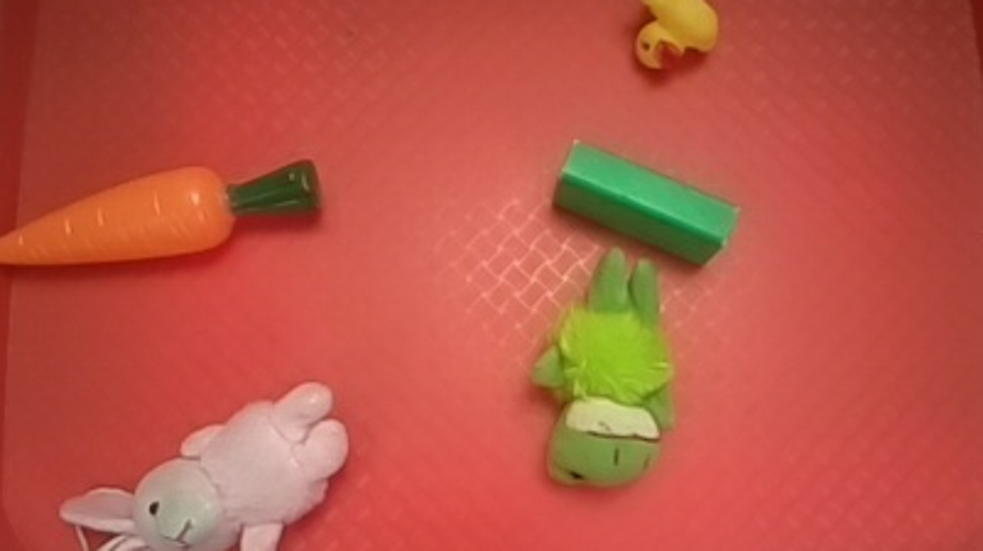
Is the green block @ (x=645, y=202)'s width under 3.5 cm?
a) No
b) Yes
b
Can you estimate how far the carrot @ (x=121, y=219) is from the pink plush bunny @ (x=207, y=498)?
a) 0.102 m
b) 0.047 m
a
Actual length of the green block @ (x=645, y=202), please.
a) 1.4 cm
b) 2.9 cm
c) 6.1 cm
c
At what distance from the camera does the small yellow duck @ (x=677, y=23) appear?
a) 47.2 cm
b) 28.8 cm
b
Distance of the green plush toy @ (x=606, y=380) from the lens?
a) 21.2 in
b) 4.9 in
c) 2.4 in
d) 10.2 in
d
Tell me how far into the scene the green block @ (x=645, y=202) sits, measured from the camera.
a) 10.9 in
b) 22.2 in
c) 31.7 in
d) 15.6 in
a
